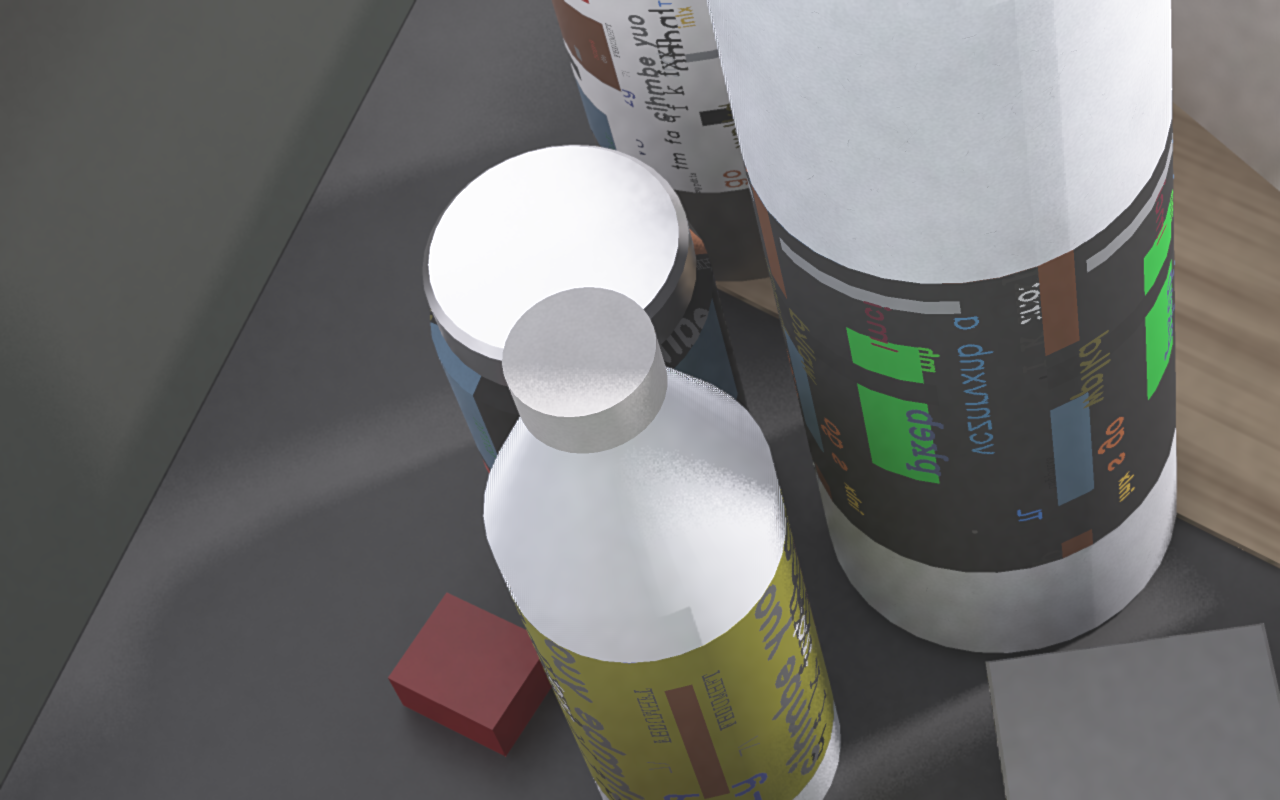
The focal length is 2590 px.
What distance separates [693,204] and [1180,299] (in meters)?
0.130

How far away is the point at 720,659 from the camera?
0.542m

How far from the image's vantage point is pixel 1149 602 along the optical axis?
0.636 metres

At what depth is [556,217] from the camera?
1.951 feet

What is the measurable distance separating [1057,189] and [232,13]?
1.398 feet

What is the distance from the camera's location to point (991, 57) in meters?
0.452

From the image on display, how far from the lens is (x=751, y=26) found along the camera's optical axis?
0.467 metres

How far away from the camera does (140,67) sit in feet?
2.634

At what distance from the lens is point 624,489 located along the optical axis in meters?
0.506

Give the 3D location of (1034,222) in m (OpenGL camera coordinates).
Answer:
(0.075, 0.034, -0.493)

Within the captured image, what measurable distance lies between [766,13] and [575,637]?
0.143m

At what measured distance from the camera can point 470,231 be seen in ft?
1.958

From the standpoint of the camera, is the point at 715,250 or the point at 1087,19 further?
the point at 715,250

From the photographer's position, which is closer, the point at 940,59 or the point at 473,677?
the point at 940,59

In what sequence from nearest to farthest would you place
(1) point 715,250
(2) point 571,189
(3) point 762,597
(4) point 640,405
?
(4) point 640,405, (3) point 762,597, (2) point 571,189, (1) point 715,250

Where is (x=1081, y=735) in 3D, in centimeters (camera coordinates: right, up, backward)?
(9.7, -7.4, -57.2)

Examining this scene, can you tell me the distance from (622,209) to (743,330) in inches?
4.62
